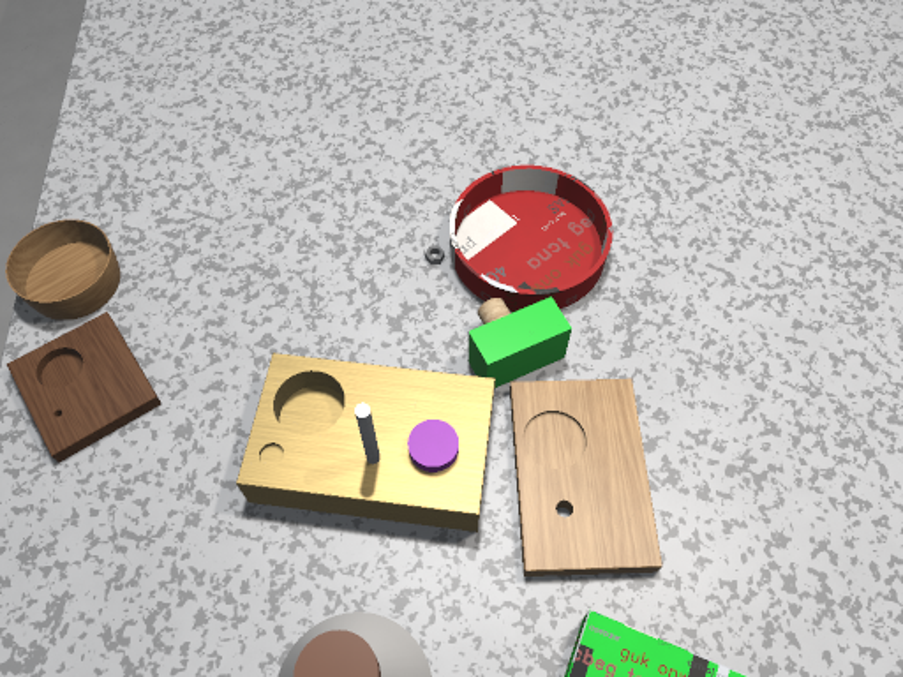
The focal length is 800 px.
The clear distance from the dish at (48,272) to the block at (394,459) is 5.8 in.
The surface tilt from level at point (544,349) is 89 degrees.
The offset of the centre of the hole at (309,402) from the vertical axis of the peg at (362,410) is 2.3 in.
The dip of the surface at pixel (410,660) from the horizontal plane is 62 degrees.
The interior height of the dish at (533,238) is 1.0 in.
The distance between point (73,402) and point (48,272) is 4.8 in.
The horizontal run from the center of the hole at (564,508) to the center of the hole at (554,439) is 1.8 in.
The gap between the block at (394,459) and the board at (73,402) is 3.0 in.
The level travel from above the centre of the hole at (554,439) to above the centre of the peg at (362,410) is 4.6 in.
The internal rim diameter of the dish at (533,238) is 4.5 in.
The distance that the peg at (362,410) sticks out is 2.7 in.
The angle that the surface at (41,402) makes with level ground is 0 degrees.
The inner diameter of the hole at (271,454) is 0.6 in.
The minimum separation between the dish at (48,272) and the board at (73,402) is 0.5 in.
